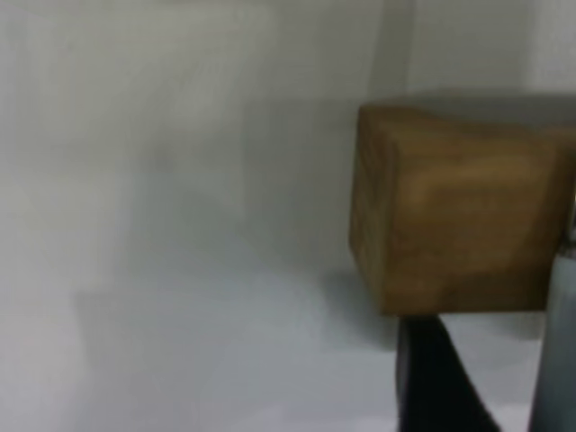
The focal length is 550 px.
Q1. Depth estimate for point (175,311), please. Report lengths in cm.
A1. Close to 13.3 centimeters.

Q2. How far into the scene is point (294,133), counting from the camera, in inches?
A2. Maybe 4.7 inches.

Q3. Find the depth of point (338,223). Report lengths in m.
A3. It's roughly 0.126 meters from the lens.

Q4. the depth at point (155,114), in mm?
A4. Looks like 115 millimeters.

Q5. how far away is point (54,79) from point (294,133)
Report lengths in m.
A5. The distance is about 0.049 meters.

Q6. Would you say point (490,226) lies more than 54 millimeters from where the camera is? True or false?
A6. True

